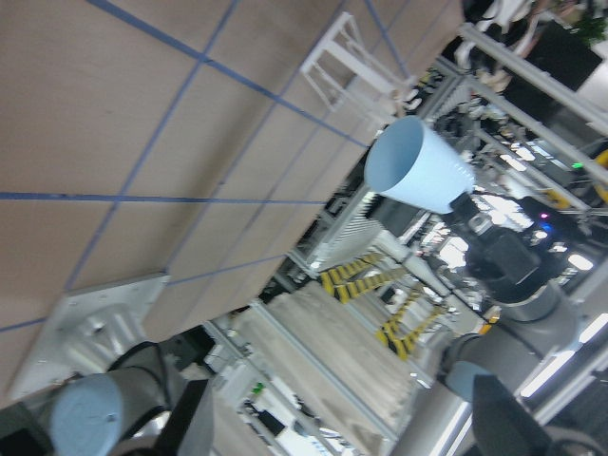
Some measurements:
* **distance from camera to the spot at pixel (x=222, y=161):** 80.4cm
* **farther one between the spot at pixel (x=161, y=219) and the spot at pixel (x=428, y=34):** The spot at pixel (x=428, y=34)
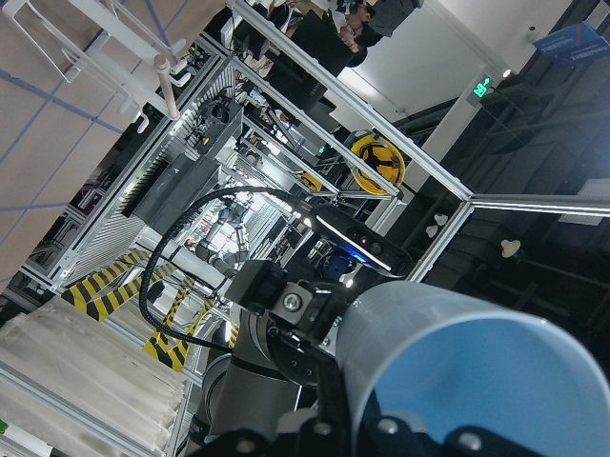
* **distance from camera to the spot at pixel (x=274, y=422):** 39.8cm
* **farther one between the spot at pixel (x=498, y=327) and the spot at pixel (x=396, y=341):** The spot at pixel (x=498, y=327)
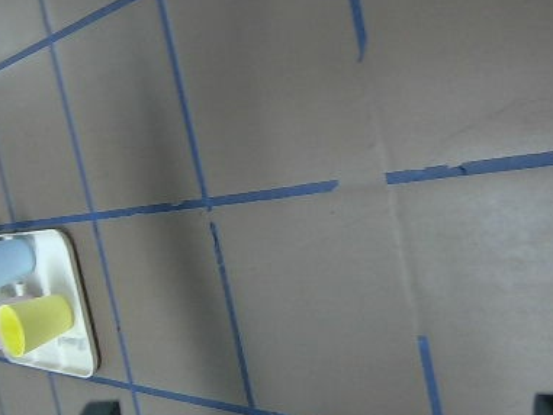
* **distance from camera to the spot at pixel (x=187, y=121):** 72.3cm
* **farther one between the spot at pixel (x=444, y=150) and the spot at pixel (x=64, y=401):** The spot at pixel (x=64, y=401)
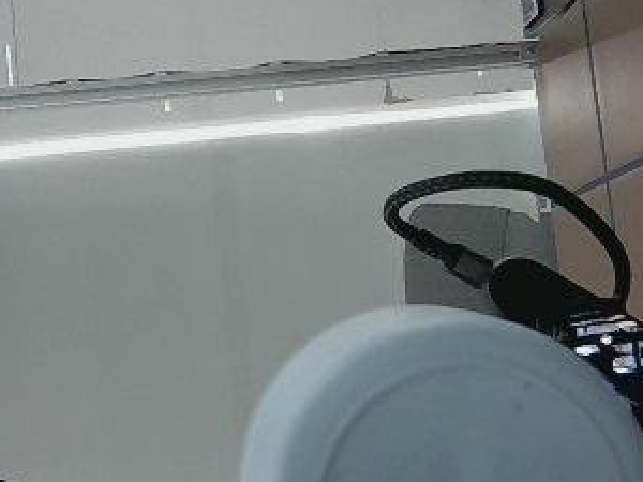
* **distance from camera to the spot at pixel (x=481, y=350):** 17.9cm
* **farther one between the spot at pixel (x=541, y=309) and the spot at pixel (x=193, y=241):** The spot at pixel (x=193, y=241)
